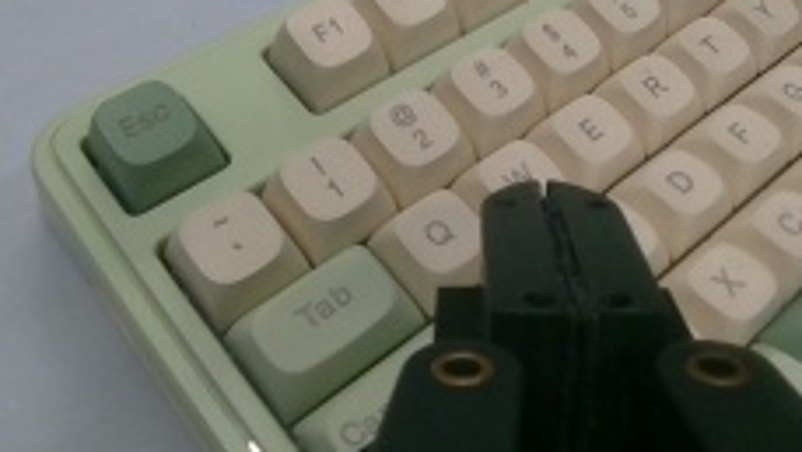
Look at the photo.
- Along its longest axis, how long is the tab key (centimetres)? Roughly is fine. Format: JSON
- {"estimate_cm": 3}
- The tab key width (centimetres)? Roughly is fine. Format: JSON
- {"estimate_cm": 2}
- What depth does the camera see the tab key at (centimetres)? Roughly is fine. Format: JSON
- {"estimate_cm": 12}
